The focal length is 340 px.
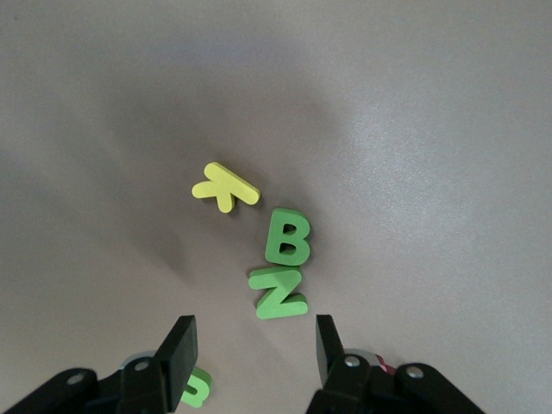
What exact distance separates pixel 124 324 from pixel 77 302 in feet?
0.11

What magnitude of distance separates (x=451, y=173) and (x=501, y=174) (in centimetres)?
2.6

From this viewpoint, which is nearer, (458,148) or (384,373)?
(384,373)

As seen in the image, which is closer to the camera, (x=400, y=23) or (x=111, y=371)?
(x=400, y=23)

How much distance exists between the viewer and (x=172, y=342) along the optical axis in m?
0.13

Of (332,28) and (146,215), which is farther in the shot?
(146,215)

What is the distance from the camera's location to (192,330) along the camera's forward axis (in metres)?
0.15

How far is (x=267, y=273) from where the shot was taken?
0.20 meters

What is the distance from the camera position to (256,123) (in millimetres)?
180

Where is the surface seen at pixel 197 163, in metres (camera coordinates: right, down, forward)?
(-0.045, -0.025, 0.187)

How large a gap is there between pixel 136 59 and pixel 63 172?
0.08m

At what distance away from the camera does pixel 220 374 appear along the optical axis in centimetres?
22.2

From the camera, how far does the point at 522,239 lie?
0.603 ft

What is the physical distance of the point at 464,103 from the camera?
169mm

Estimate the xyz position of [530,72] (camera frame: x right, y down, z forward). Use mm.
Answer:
(124, -67, 163)

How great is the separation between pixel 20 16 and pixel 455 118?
0.23 m

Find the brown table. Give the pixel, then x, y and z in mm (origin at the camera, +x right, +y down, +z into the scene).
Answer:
(413, 103), at (70, -54, 171)

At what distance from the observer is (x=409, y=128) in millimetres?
174
